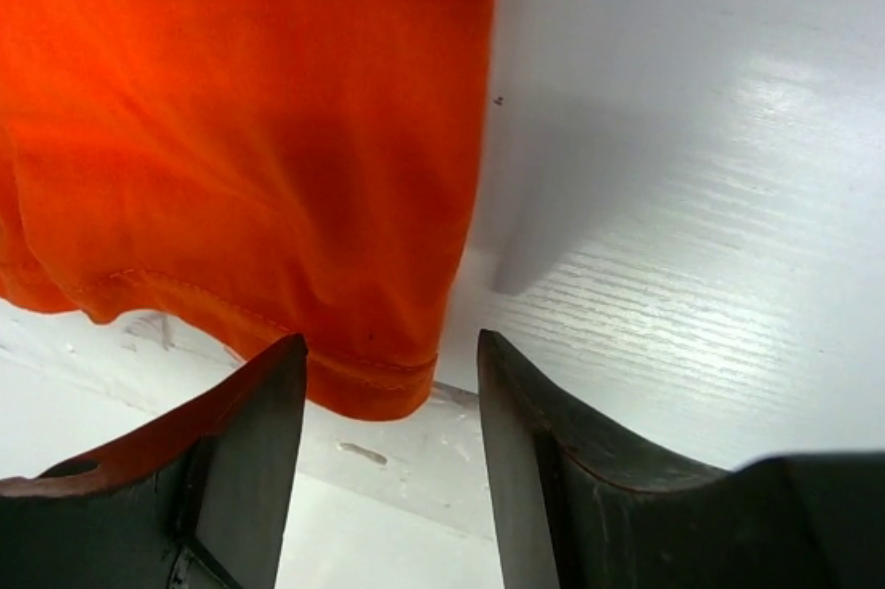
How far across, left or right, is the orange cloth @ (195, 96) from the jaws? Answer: Left by 38 millimeters.
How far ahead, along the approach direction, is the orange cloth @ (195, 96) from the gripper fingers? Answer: ~26 millimeters.
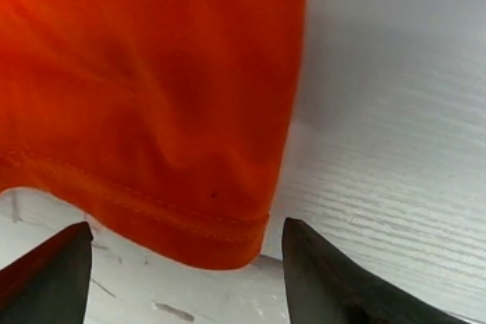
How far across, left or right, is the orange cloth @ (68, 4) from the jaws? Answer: Left by 28 millimeters.
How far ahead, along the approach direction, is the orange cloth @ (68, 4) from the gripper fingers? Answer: ~36 millimeters.
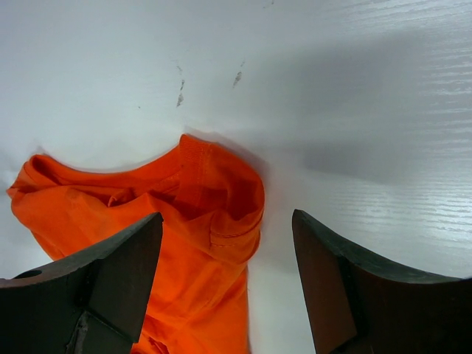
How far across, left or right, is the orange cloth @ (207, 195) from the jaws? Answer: Left by 15 millimeters.
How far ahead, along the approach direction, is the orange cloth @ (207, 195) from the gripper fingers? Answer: ~41 millimeters.
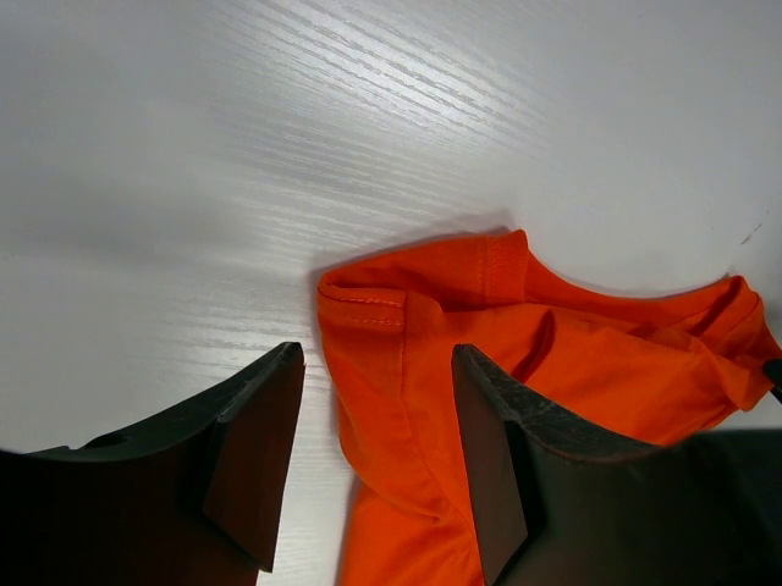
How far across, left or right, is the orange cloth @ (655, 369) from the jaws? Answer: Right by 146 millimeters.
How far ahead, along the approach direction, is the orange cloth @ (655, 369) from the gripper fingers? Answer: ~49 millimeters.
